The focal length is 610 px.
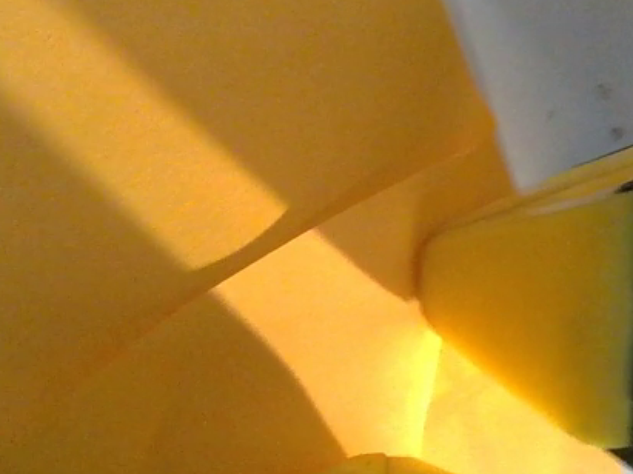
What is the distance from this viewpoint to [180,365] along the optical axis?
8.5 centimetres

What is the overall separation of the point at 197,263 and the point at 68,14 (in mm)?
36

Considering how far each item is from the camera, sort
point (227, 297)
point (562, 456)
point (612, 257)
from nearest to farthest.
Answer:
point (612, 257) < point (227, 297) < point (562, 456)

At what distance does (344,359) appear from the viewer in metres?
0.097

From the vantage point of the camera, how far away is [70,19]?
3.27 inches

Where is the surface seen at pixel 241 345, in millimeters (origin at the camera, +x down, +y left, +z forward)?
(16, 11, 89)

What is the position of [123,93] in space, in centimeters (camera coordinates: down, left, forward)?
(-1.9, 2.6, 8.5)

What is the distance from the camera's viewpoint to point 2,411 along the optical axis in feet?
0.248

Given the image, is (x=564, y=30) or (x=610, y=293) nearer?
(x=610, y=293)

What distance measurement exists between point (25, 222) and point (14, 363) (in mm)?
17

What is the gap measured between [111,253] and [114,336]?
1.1 cm

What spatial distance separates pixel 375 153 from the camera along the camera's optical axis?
10.2cm

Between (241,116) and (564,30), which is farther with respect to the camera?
(564,30)

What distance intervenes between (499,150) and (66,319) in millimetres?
80

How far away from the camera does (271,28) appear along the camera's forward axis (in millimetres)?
96

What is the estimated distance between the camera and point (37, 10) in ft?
0.268

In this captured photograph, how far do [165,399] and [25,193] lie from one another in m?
0.032

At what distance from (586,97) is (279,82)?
0.072 m

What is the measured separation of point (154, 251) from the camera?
0.085m

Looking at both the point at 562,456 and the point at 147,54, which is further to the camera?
the point at 562,456

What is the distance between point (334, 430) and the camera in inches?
3.73

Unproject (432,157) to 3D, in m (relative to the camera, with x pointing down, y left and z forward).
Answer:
(-0.014, -0.021, 0.108)

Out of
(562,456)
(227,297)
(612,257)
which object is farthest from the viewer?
(562,456)
